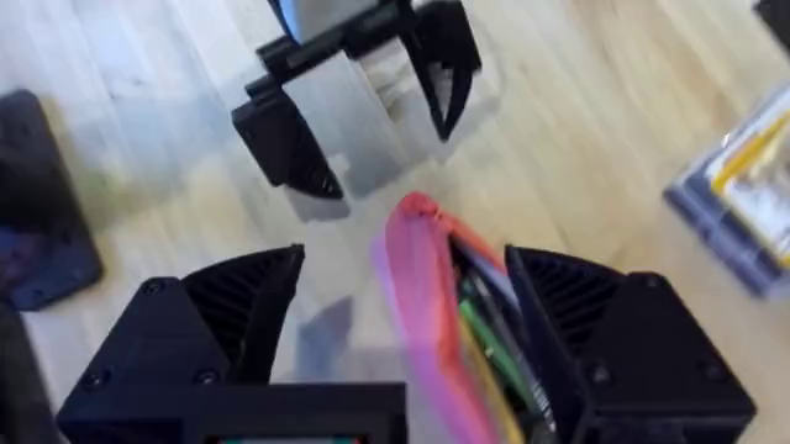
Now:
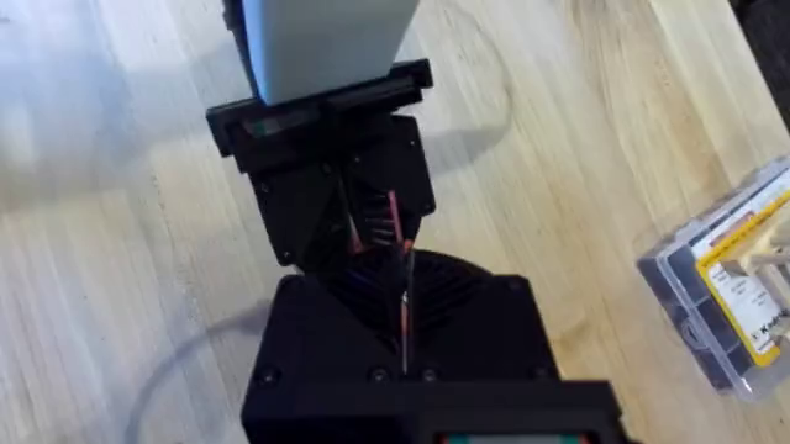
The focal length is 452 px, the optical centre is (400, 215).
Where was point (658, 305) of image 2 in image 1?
[689, 227]
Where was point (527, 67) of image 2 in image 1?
[536, 45]
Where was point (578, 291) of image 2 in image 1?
[611, 224]
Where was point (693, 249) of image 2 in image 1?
[708, 170]
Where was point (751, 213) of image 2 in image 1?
[756, 132]
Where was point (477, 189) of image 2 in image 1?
[509, 151]
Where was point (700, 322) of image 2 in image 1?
[727, 234]
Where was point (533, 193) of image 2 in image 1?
[558, 147]
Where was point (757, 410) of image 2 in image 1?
out of view
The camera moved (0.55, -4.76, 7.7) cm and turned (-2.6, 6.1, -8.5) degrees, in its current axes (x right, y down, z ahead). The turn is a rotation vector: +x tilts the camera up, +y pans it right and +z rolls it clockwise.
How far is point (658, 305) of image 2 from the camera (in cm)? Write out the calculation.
Same point in image 1: (689, 227)
Lens distortion: small
With the camera's turn undone = (689, 227) rotated by (2.6, -6.1, 8.5) degrees = (622, 243)
Disparity in y = 243 - 305 = -62 px
Pixels from centre = 243 - 215 = 28 px
Depth = (focal length * move down - pixels from centre * move ahead) / disparity = (452 * (-4.76) - 28 * 7.7) / (-62) = (-2151.52 - 215.6) / (-62) = -2367.12 / (-62) = 38.2 cm
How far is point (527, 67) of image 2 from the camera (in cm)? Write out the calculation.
Same point in image 1: (536, 45)
Lens distortion: small
With the camera's turn undone = (536, 45) rotated by (2.6, -6.1, 8.5) degrees = (512, 45)
Disparity in y = 45 - 67 = -22 px
Pixels from centre = 45 - 215 = -170 px
Depth = (focal length * move down - pixels from centre * move ahead) / disparity = (452 * (-4.76) - (-170) * 7.7) / (-22) = (-2151.52 - (-1309)) / (-22) = -842.52 / (-22) = 38.3 cm
